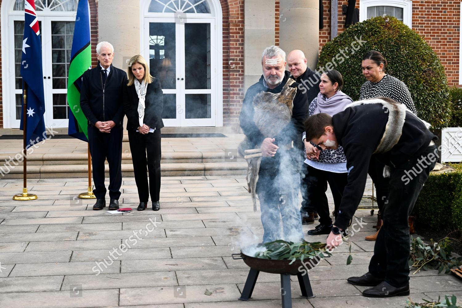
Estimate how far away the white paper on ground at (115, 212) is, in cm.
660.2
